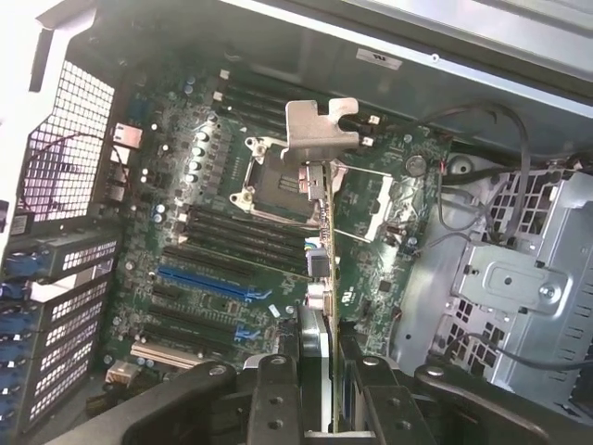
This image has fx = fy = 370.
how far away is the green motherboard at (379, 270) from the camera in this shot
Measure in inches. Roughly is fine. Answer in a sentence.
In camera coordinates, the green motherboard at (379, 270) has a depth of 14 inches.
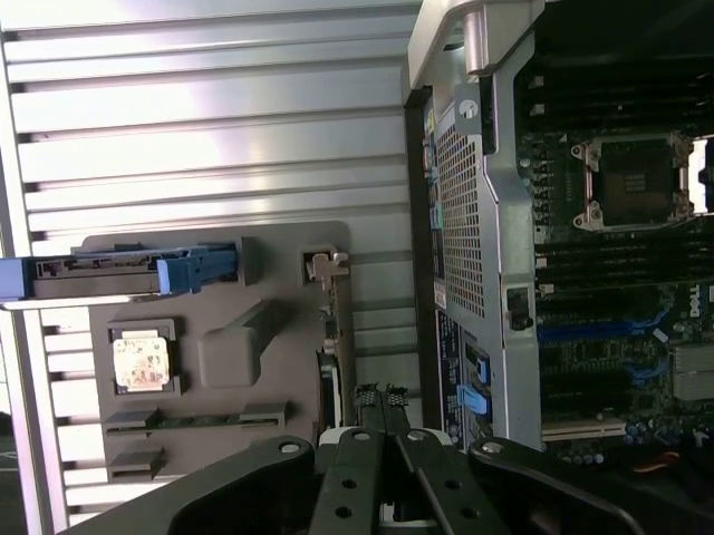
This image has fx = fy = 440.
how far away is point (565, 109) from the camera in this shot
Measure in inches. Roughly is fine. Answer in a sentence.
In camera coordinates, point (565, 109) has a depth of 13 inches.
